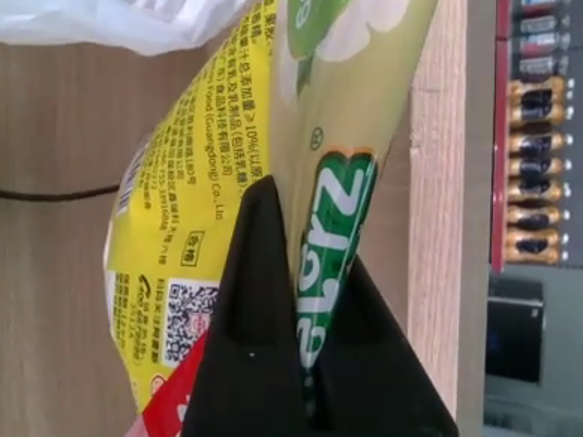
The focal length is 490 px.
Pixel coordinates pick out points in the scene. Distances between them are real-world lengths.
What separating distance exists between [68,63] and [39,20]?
123 millimetres

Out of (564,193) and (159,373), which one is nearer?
(159,373)

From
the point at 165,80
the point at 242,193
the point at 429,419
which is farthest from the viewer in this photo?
the point at 165,80

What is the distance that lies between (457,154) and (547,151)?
2.088m

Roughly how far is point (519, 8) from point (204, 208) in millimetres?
2401

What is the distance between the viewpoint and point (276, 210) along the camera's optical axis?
0.323 ft

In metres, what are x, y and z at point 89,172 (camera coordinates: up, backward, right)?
(0.034, -0.351, -0.151)

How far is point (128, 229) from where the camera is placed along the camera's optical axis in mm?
126

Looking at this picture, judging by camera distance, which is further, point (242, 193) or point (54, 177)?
point (54, 177)

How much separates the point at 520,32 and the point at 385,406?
2.406 meters

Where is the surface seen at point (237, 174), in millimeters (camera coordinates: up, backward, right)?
(10, -112, -13)

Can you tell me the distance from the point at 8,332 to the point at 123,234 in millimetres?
229

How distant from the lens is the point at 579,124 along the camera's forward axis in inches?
81.29

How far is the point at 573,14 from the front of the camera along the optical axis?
2069mm

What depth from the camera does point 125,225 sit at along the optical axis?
0.418 feet

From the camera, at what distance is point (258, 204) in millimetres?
101

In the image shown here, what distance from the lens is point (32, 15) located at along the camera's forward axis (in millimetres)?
211

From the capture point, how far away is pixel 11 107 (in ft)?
0.958

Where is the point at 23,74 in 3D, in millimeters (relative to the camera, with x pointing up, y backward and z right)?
(94, -299, -173)

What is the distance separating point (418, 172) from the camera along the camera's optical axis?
0.263 metres

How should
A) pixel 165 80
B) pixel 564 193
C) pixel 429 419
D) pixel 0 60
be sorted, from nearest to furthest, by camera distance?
pixel 429 419, pixel 0 60, pixel 165 80, pixel 564 193

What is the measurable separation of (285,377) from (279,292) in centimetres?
1.6

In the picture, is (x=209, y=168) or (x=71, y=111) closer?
(x=209, y=168)
